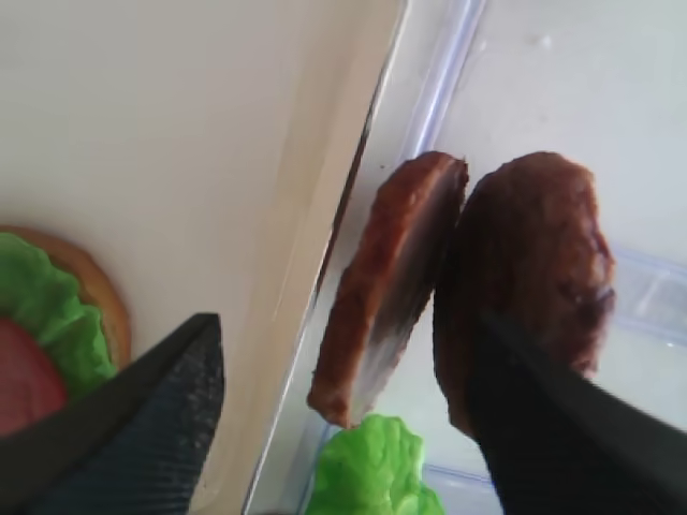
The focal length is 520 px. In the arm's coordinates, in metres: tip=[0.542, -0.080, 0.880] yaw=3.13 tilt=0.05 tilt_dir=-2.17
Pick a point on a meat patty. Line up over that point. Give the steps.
Meat patty: pixel (530, 260)
Going straight down, the gripper lands at: (343, 328)
Offset right in the image ~ 0.048 m
Offset up in the image ~ 0.016 m
Image right, in the arm's axes = (cos(yaw), sin(yaw)) = (cos(3.13), sin(3.13)) = (-1.000, 0.012)
Image up, in the arm's axes = (-sin(yaw), cos(yaw)) = (-0.012, -1.000)
Move = offset right * image right + offset up * image up = 0.048 * (-1.000, 0.012) + 0.016 * (-0.012, -1.000) = (-0.048, -0.015) m
Target = tip + move = (0.542, -0.080) + (-0.048, -0.015) = (0.494, -0.095) m
Distance to move = sqrt((-0.048)**2 + (-0.015)**2) = 0.050 m
Lined up to begin with (within 0.02 m)? 0.050 >= 0.02, so no
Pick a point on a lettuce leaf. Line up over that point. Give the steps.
Lettuce leaf: pixel (39, 294)
Going straight down, the gripper lands at: (343, 328)
Offset right in the image ~ -0.107 m
Offset up in the image ~ -0.017 m, ignoring height (the point only appears above the landing spot because of the viewpoint)
Image right, in the arm's axes = (cos(yaw), sin(yaw)) = (cos(3.13), sin(3.13)) = (-1.000, 0.012)
Image up, in the arm's axes = (-sin(yaw), cos(yaw)) = (-0.012, -1.000)
Move = offset right * image right + offset up * image up = -0.107 * (-1.000, 0.012) + (-0.017) * (-0.012, -1.000) = (0.107, 0.016) m
Target = tip + move = (0.542, -0.080) + (0.107, 0.016) = (0.649, -0.064) m
Distance to move = sqrt(0.107**2 + 0.016**2) = 0.108 m
Lined up to begin with (within 0.02 m)? 0.108 >= 0.02, so no
